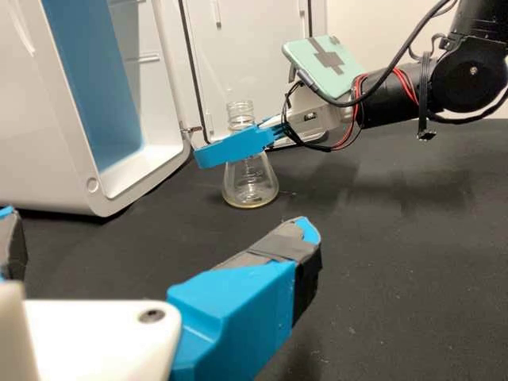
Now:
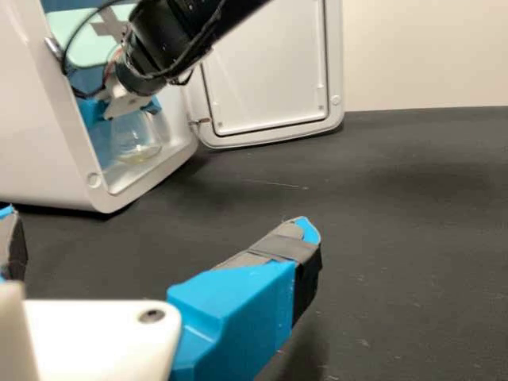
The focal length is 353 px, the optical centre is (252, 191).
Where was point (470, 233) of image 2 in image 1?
[445, 234]
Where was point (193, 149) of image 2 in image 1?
[185, 156]
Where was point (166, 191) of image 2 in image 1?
[161, 196]
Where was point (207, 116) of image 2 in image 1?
[199, 124]
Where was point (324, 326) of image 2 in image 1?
[315, 317]
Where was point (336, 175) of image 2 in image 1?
[323, 180]
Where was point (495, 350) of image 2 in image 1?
[467, 335]
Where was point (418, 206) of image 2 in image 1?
[399, 210]
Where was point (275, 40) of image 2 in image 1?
[265, 53]
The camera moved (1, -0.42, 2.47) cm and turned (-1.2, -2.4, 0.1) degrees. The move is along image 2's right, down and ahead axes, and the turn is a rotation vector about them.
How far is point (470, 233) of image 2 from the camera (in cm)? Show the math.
In image 1: (445, 234)
Lens distortion: small
Without the rotation = (445, 234) rotated by (1.2, 2.4, -0.1) degrees = (464, 227)
Disparity in x = 464 − 470 = -6 px, too small to triangulate
Depth by eye ≈ 33.9 cm
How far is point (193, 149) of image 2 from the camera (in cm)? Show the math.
In image 1: (185, 156)
Lens distortion: small
Without the rotation = (185, 156) rotated by (1.2, 2.4, -0.1) degrees = (200, 149)
Disparity in x = 200 − 193 = 7 px, too small to triangulate
Depth by eye ≈ 64.4 cm
